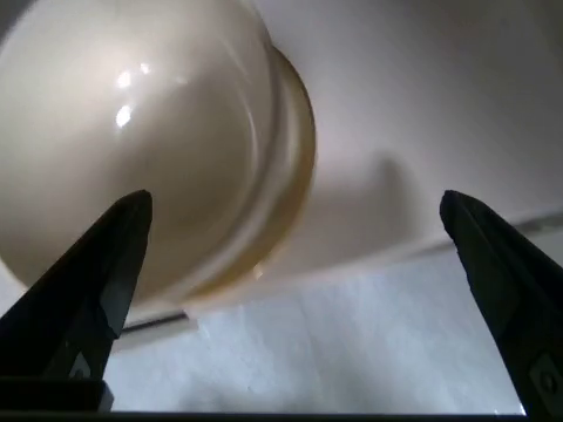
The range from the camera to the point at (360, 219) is 18.6 centimetres.
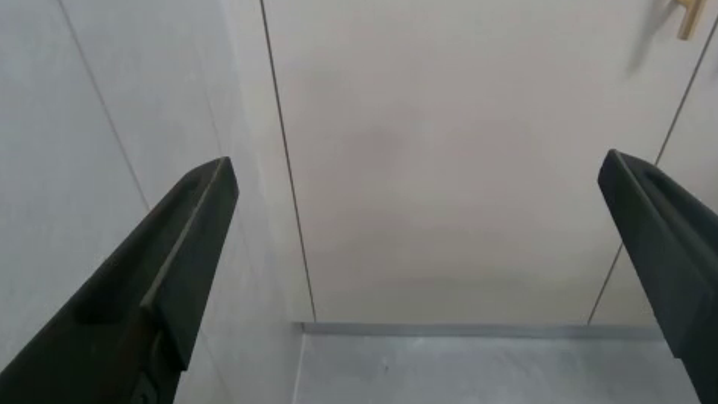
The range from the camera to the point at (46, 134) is 19.7 centimetres.
